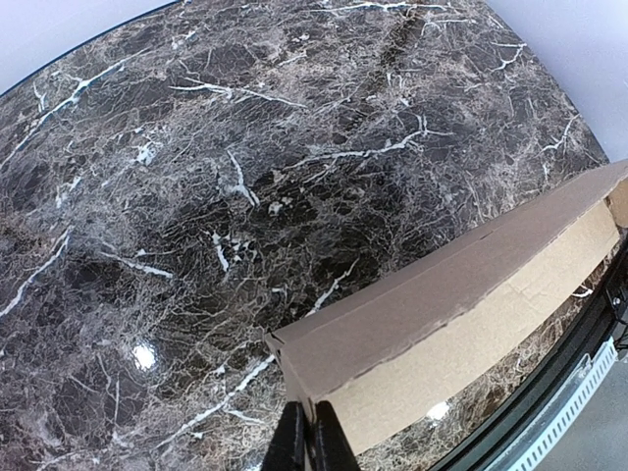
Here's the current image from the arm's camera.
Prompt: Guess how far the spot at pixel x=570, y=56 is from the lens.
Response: 18.1 in.

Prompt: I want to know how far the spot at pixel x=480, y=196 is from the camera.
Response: 14.9 in.

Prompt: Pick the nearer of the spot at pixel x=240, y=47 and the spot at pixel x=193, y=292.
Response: The spot at pixel x=193, y=292.

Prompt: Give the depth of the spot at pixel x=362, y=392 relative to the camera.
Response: 5.0 in.

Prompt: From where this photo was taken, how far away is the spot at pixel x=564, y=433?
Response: 12.2 in.

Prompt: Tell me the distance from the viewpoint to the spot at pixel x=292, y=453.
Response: 2.5 in.

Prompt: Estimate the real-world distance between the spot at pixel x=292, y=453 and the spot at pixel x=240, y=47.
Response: 17.7 in.

